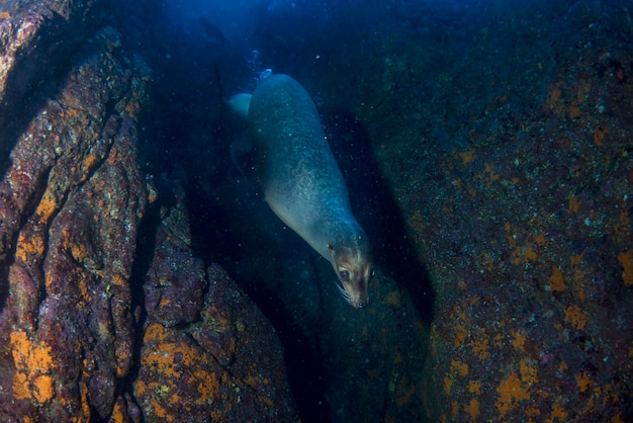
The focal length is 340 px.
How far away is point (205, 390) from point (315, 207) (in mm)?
1899

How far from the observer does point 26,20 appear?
2439mm

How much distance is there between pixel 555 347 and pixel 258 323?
8.40 ft

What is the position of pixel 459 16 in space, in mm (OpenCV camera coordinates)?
(2310, -3142, 5543)

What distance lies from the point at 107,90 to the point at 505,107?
4.02 meters

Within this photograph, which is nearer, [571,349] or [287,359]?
[571,349]

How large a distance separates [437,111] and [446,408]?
3.28 metres

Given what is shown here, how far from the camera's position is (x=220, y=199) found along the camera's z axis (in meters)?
5.15

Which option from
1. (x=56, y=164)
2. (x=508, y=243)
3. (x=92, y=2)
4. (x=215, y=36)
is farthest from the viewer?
(x=215, y=36)

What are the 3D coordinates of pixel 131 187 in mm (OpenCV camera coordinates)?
(-1621, -209, 3016)

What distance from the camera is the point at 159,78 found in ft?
18.0

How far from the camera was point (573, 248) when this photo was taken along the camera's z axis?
9.23ft

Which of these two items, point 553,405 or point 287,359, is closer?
point 553,405

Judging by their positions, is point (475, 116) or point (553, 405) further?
point (475, 116)

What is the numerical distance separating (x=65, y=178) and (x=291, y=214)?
2095 mm

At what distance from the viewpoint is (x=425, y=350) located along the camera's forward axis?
166 inches

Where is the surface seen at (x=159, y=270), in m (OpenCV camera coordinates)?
(-1.44, 0.54, 3.14)

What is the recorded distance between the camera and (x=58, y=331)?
2.22 m

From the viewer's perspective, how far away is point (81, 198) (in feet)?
8.73

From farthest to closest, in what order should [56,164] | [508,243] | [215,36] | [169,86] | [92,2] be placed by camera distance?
[215,36], [169,86], [92,2], [508,243], [56,164]

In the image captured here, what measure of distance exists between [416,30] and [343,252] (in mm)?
4195

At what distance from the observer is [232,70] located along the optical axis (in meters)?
8.35

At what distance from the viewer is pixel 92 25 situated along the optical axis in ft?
12.8
